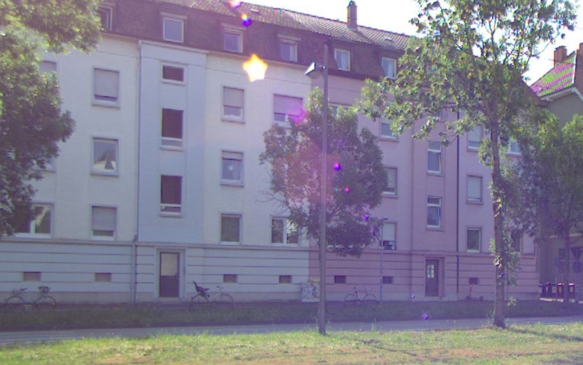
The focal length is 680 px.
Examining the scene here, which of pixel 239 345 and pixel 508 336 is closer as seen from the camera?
pixel 239 345

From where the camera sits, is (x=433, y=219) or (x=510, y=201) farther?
(x=433, y=219)

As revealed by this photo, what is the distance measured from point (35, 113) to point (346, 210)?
44.1ft

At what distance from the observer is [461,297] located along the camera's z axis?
34.8m

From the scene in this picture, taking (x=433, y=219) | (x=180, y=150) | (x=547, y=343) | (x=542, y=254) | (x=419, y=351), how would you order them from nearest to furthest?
(x=419, y=351), (x=547, y=343), (x=180, y=150), (x=433, y=219), (x=542, y=254)

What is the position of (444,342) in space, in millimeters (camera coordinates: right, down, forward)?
(2840, 2847, 12259)

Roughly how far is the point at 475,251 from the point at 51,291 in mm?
23526

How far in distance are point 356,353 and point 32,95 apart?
15.6 m

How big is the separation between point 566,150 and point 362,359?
2544 centimetres

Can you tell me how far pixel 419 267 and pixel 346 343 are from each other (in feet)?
89.9

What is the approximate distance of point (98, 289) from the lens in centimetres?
3319

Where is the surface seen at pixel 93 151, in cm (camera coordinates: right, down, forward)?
(-1022, -142, 3858)

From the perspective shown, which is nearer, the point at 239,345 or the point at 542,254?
the point at 239,345

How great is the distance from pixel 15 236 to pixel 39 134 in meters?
9.37

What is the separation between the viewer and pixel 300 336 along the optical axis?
44.1 feet

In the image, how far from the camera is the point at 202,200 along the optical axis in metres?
35.5

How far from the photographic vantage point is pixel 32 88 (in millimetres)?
23257

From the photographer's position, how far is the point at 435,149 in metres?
40.9

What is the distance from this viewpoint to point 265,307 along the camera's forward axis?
28074mm

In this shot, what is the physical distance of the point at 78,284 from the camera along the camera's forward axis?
32970 mm

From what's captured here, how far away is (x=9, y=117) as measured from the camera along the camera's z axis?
71.6 ft

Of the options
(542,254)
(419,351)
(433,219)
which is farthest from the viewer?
(542,254)

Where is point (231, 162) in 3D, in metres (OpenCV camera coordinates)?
(-3.00, -0.97, 36.74)
